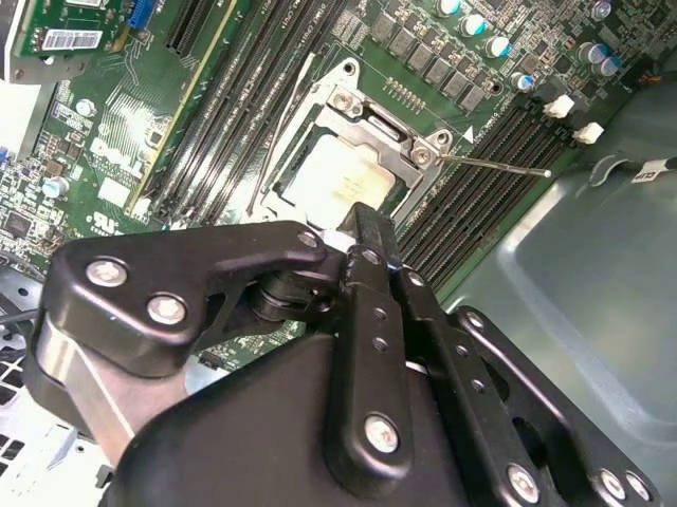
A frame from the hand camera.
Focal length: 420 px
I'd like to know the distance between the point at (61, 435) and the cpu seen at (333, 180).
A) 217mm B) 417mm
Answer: A) 217mm
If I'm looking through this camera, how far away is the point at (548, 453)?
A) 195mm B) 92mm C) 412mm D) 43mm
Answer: B) 92mm
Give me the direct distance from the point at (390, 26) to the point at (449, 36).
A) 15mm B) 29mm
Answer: B) 29mm
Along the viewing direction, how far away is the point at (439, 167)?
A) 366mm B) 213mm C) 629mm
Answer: B) 213mm
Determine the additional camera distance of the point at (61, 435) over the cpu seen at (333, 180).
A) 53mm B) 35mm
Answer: B) 35mm
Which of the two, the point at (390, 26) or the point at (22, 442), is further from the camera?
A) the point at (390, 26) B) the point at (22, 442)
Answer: B) the point at (22, 442)
